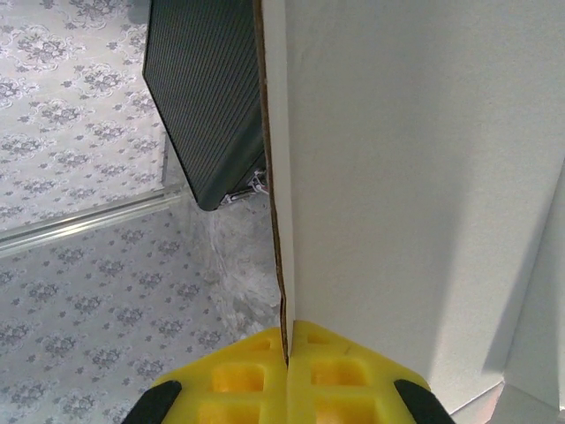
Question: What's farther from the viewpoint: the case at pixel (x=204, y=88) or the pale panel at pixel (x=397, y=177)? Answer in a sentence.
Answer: That would be the case.

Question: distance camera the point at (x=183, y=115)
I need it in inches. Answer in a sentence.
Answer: It's about 14.3 in away.

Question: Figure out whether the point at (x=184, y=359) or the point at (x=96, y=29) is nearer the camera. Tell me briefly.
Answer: the point at (x=96, y=29)

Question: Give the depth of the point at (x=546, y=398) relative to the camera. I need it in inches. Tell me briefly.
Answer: 7.6 in, roughly.

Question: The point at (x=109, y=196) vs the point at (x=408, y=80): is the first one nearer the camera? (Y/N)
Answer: N

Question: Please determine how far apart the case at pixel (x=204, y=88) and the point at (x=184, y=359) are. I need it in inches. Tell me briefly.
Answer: Looks like 23.6 in.

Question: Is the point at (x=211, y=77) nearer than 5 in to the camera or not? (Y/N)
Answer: N

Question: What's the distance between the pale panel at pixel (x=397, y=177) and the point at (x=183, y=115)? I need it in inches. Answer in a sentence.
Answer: I'd say 11.8 in.

